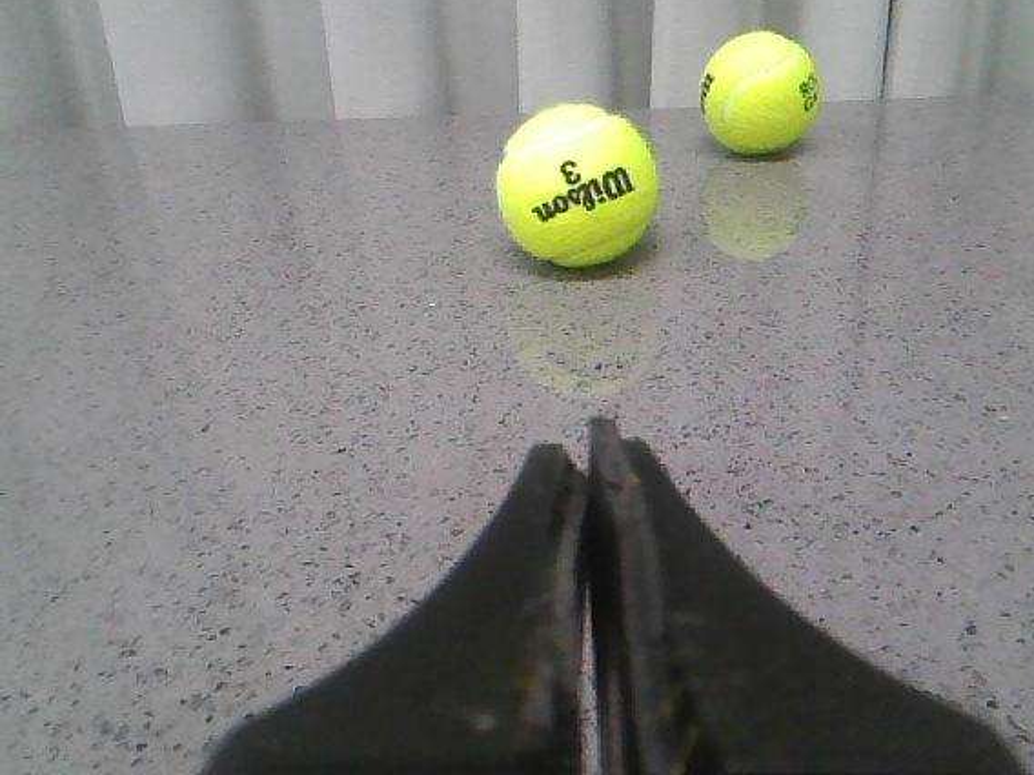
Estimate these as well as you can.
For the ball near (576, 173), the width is 3 in.
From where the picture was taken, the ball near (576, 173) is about 14 in away.
